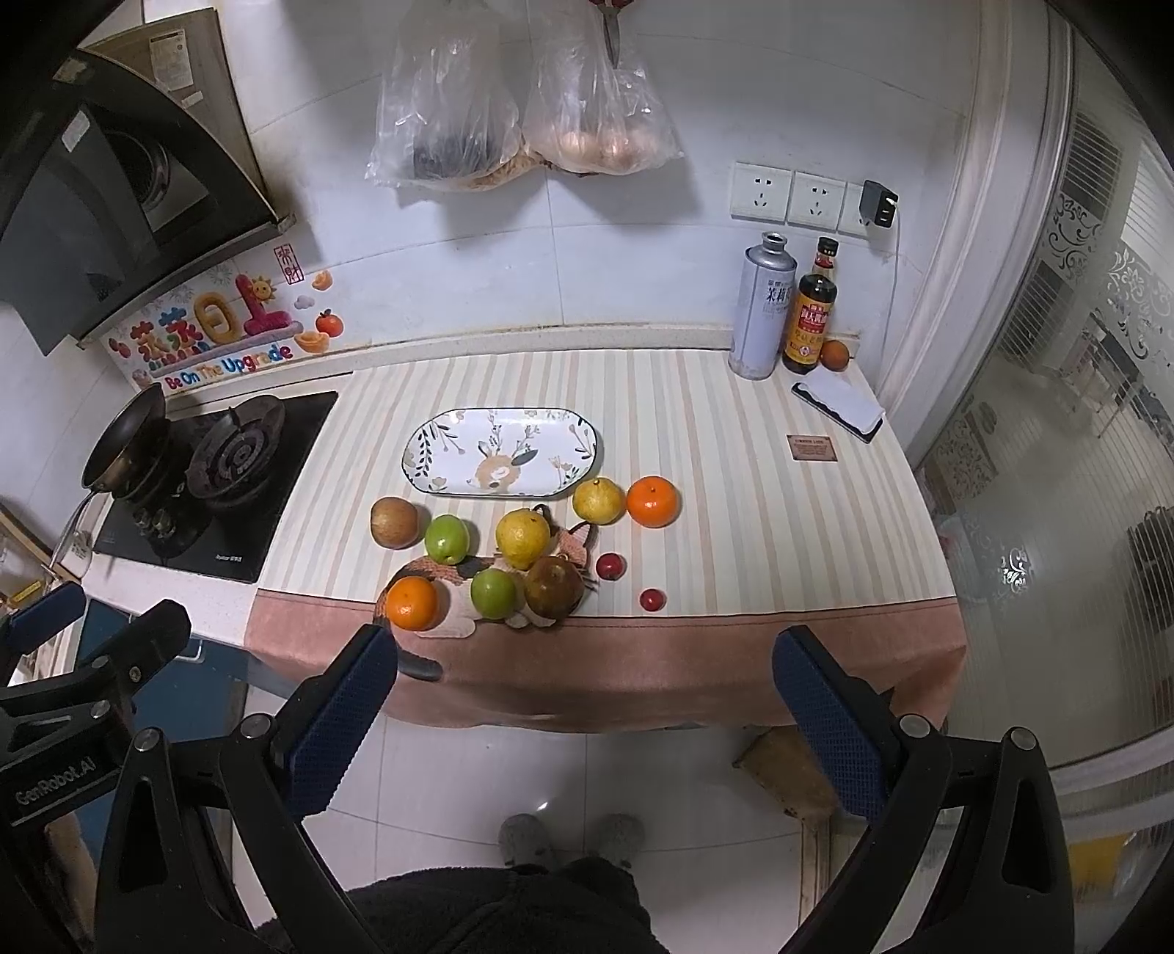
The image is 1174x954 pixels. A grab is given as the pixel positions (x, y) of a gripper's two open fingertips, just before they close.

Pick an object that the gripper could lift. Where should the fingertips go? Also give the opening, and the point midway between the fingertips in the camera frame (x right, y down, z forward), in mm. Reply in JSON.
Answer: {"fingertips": [[496, 636], [499, 563]], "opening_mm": 88, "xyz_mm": [-96, 111, 492]}

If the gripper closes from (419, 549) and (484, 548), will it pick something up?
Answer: Yes

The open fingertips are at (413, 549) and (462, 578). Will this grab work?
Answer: No

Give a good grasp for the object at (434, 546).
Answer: [[425, 562], [476, 529]]

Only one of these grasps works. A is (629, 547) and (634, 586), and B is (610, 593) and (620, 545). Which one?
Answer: B

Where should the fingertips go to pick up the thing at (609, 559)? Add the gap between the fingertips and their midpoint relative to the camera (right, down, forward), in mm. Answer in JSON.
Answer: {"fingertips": [[588, 568], [633, 568]], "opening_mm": 53, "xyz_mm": [31, 80, 521]}

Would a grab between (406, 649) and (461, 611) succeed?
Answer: No

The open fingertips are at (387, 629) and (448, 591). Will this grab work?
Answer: Yes

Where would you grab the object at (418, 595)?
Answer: [[393, 633], [440, 583]]

